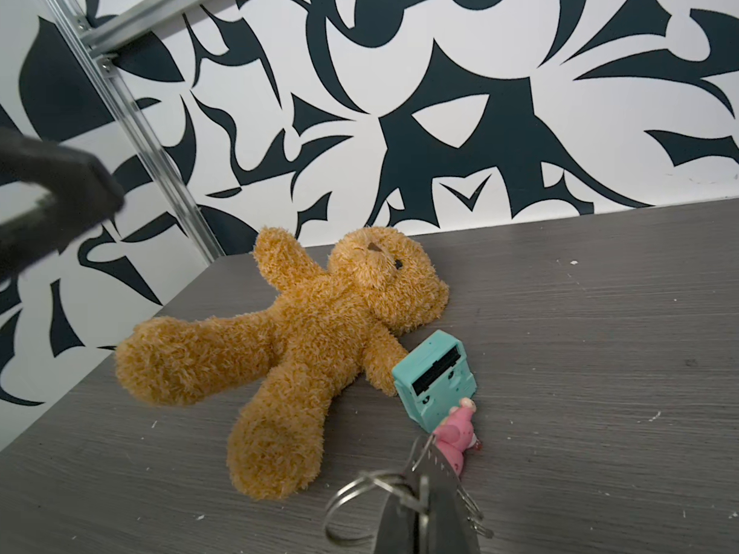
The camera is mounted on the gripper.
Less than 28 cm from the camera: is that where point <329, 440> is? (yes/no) No
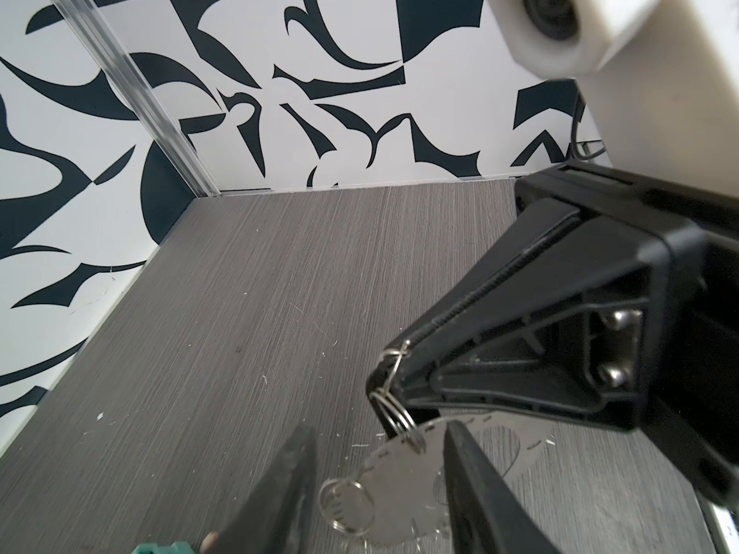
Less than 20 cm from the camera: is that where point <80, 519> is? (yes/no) No
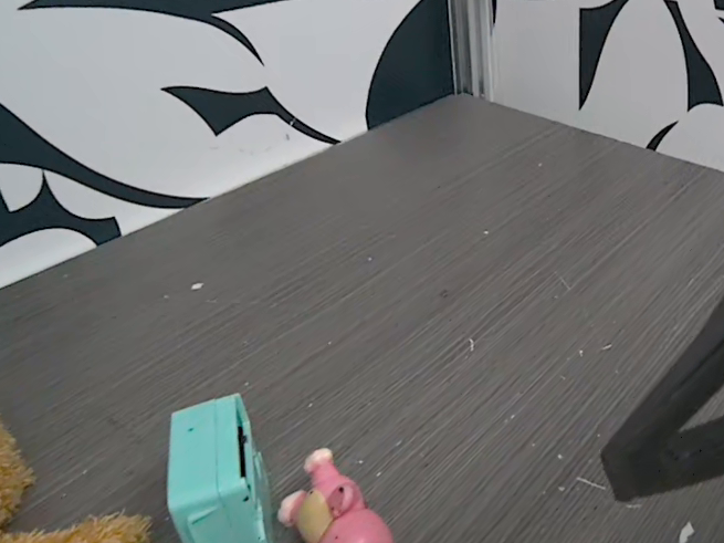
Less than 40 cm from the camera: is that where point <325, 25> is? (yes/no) No
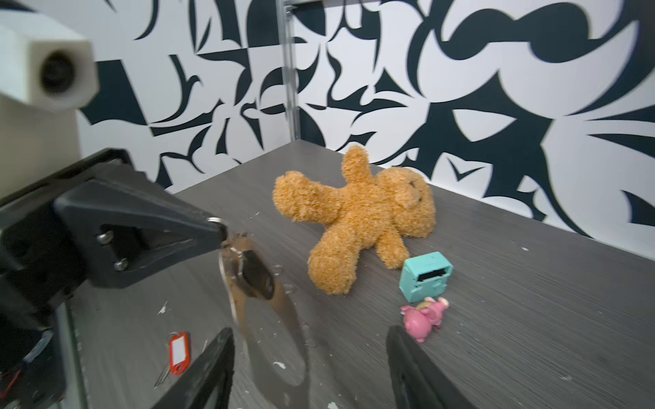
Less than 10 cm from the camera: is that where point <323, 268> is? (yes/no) No
